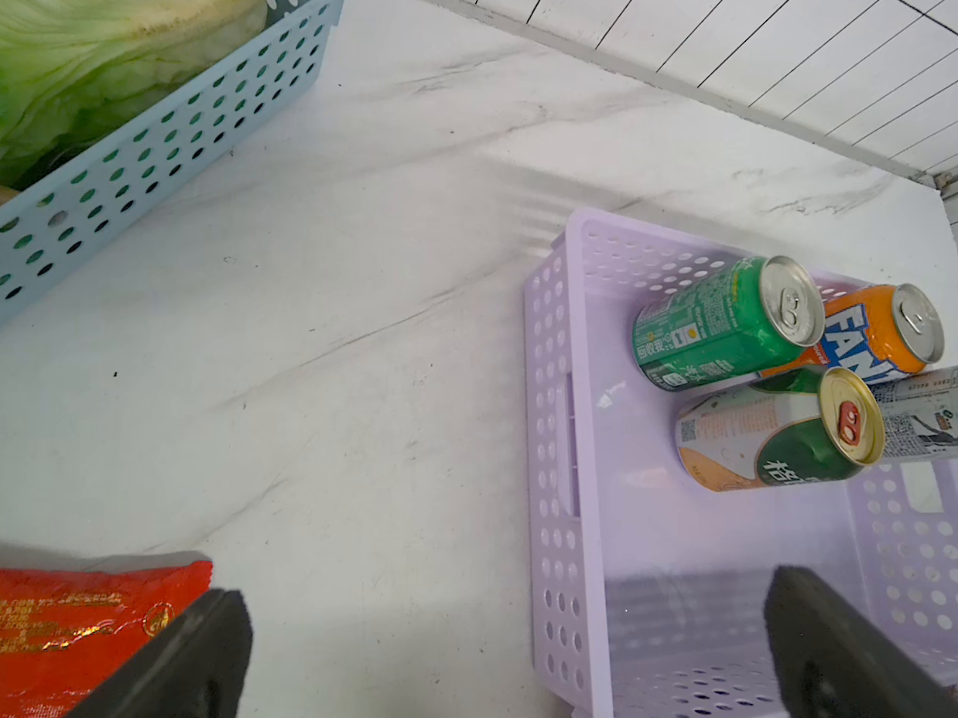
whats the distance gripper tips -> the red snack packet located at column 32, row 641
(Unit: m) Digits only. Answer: 0.217
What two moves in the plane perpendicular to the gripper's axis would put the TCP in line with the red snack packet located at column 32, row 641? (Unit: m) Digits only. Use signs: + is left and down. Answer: [+0.174, +0.112]
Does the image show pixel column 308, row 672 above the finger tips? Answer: No.
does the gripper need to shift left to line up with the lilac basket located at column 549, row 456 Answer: No.
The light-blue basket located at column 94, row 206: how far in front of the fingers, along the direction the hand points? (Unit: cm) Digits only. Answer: 16.5
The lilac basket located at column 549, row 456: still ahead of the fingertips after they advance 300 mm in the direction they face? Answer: No.
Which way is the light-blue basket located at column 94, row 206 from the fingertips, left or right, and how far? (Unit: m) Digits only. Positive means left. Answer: +0.171
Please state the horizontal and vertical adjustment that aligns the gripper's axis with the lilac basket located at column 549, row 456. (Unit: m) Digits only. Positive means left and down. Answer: [-0.042, +0.118]
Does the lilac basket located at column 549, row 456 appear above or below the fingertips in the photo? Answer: Above.
